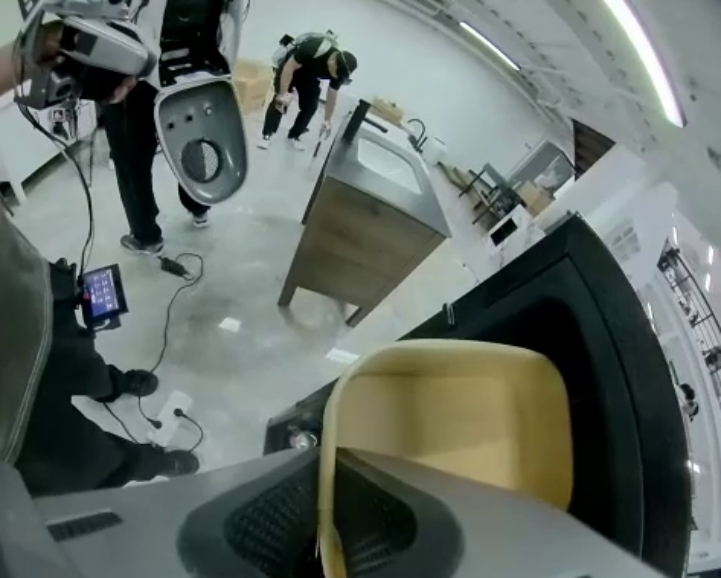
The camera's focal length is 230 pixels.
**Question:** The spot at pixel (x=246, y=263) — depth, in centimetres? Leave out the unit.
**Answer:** 129.6

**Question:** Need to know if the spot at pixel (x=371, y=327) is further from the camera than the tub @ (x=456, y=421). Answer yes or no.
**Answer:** yes

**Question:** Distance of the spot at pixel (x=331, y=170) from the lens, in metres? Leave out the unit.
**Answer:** 0.715

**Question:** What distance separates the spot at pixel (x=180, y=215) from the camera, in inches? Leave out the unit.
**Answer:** 50.0

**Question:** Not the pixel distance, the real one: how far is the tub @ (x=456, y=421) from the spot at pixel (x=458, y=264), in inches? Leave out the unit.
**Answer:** 108.4

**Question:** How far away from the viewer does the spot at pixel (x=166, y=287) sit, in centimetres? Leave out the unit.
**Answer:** 96.1

